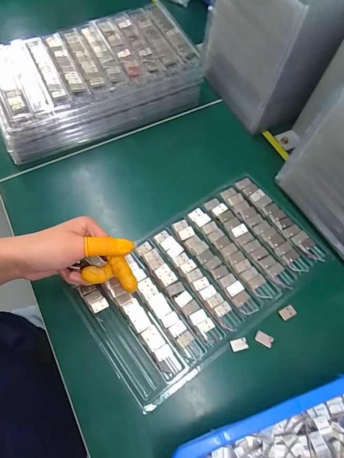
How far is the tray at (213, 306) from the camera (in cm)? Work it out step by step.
Opposite edges: (108, 362), (291, 217)
Real size: about 28.4 cm
Size in pixels = sqrt((291 - 108)^2 + (362 - 217)^2) = 233 px
Focal length: about 310 px
Distance from the camera = focal length * real size / size in pixels = 310 * 28.4 / 233 = 37.8 cm
